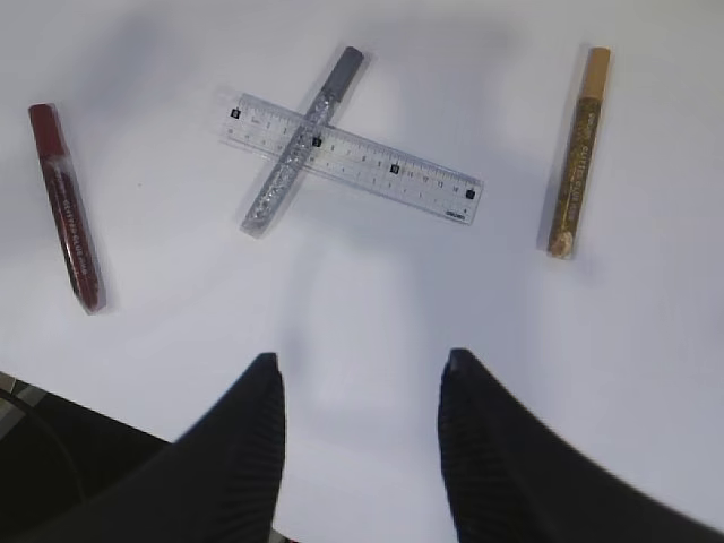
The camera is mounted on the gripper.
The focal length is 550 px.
To get the red glue pen at [67, 204] centred in the shot as soon as possible, should the camera turn left or right?
=> left
Someone behind the camera is looking at the silver glue pen at [302, 140]. Which way should they turn their head to see the gold glue pen at [579, 148], right or left?
=> right
If the red glue pen at [67, 204] were moved farther out on its current side of the gripper, which way would it go in the image, left or right?
=> left
Is this statement true or false: the gold glue pen at [579, 148] is not to the right of the silver glue pen at [302, 140]?
=> false
